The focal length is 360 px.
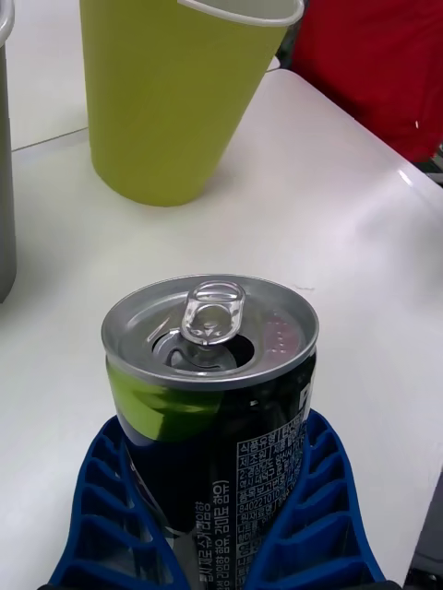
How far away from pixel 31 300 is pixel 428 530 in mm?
446

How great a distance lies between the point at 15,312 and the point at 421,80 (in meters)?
0.756

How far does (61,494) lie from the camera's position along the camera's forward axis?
0.901ft

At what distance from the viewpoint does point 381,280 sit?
1.692 ft

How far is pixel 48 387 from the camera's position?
12.16 inches

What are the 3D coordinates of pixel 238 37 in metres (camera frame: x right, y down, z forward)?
(0.014, -0.202, 0.279)

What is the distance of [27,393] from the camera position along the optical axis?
30.2 centimetres

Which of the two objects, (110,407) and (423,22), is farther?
(423,22)

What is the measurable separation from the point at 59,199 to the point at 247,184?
0.258 metres

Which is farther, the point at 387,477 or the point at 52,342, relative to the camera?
the point at 387,477

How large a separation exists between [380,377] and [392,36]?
0.606m

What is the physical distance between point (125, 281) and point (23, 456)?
183 mm

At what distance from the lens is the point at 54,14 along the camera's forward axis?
596 millimetres

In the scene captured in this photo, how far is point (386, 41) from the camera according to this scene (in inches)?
25.45

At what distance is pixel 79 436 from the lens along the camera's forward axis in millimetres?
298

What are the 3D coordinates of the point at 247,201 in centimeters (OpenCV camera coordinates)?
(3.9, -13.5, 51.1)

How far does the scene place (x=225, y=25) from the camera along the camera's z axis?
268 millimetres

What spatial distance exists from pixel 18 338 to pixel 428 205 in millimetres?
692

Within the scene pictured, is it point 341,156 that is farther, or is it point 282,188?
point 341,156

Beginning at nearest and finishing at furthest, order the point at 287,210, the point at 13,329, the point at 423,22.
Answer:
the point at 13,329 < the point at 287,210 < the point at 423,22

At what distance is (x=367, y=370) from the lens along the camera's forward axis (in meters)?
0.427

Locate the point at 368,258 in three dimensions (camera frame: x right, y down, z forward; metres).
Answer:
(0.218, -0.056, 0.531)

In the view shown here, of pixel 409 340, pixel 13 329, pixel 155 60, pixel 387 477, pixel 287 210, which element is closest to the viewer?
pixel 155 60
